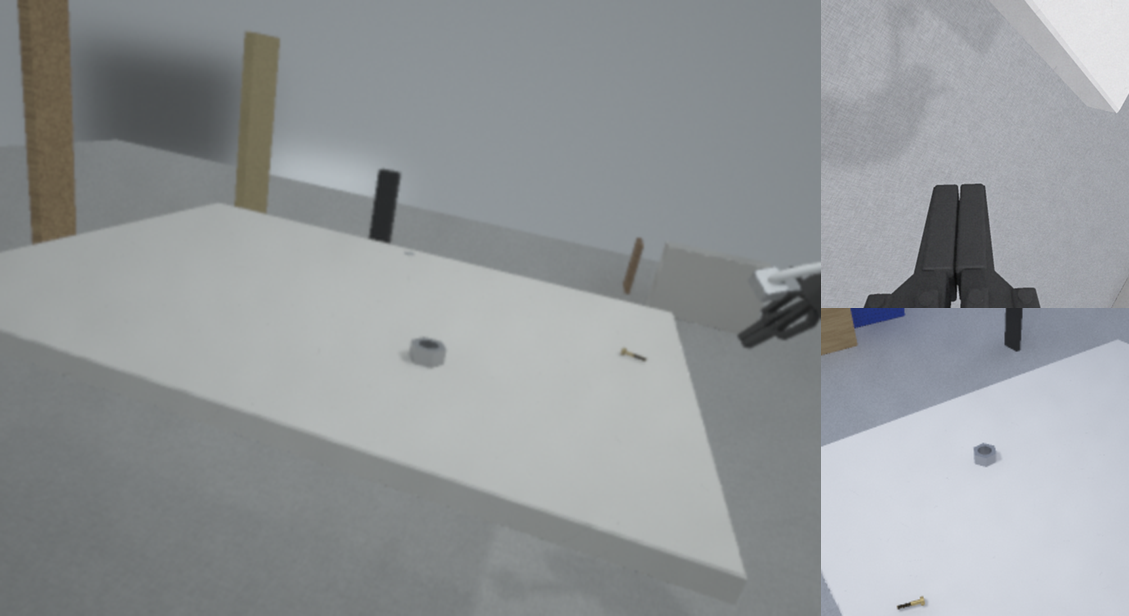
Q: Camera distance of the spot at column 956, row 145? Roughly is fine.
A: 104 centimeters.
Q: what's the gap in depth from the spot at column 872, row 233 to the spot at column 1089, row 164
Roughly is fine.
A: 56 centimeters.
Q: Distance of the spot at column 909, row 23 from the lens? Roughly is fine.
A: 83 centimeters.
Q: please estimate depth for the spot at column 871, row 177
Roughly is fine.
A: 91 centimeters.
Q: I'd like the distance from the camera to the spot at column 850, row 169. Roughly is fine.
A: 87 centimeters.
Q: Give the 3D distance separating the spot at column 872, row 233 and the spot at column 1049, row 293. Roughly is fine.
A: 123 centimeters.
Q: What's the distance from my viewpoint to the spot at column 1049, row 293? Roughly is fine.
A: 175 centimeters.
